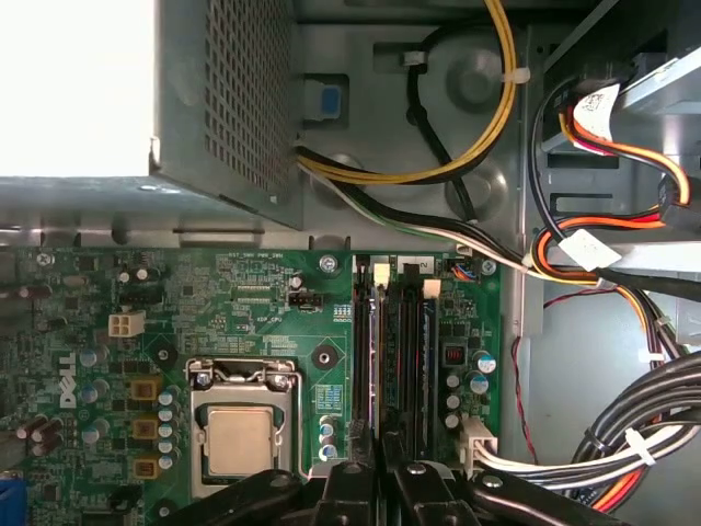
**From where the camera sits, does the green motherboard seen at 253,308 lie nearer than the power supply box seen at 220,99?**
no

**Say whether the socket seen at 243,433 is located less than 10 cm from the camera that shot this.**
no

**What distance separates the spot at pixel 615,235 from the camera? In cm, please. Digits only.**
13.7

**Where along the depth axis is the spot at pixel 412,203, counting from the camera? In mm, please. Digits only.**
203

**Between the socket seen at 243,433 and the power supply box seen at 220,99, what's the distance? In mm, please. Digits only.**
157

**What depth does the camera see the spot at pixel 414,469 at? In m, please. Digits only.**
0.105

